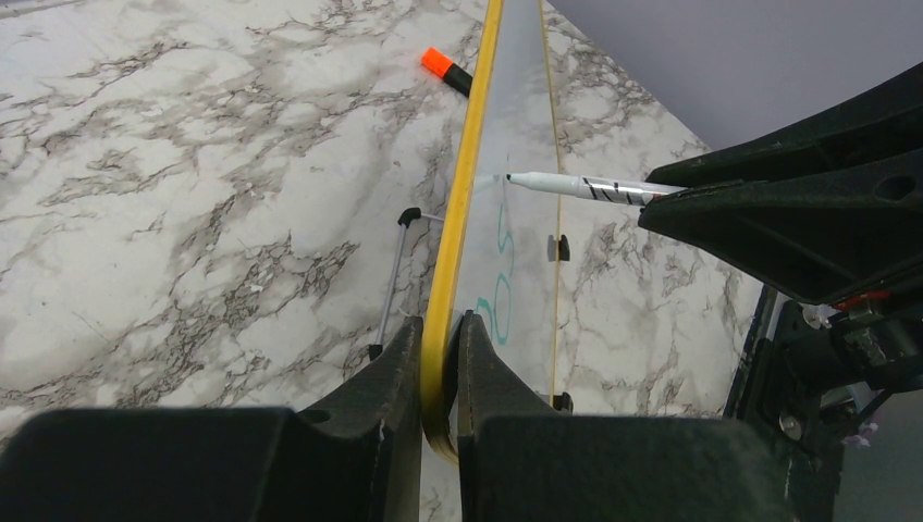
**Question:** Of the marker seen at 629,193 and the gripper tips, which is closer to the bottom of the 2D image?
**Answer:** the gripper tips

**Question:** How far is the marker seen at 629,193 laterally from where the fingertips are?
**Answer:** right: 0.077 meters

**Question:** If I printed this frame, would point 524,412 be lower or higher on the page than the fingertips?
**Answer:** lower

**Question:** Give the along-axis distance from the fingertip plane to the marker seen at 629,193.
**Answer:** roughly 0.069 meters

